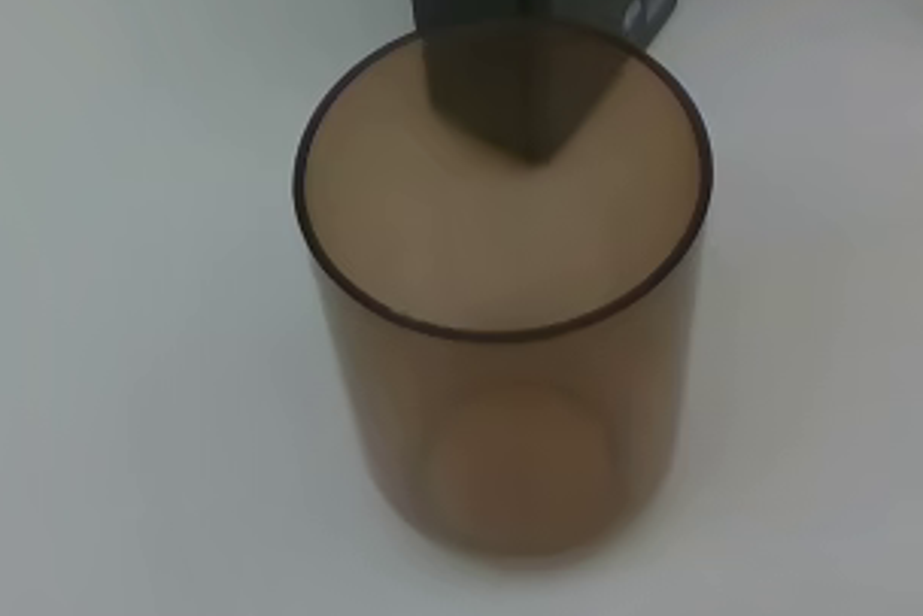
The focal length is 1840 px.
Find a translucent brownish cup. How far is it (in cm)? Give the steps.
Location: (499, 177)
Endpoints: (452, 543), (524, 23)
Span in pixels = √((524 - 452)² + (543 - 23)²) = 525 px
Physical span ≈ 10.4 cm
Depth = focal length × physical span / span in pixels = 1840 × 10.4 / 525 = 36.4 cm
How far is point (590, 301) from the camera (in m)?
0.368
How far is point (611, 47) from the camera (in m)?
0.338
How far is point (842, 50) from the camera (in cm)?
44.7
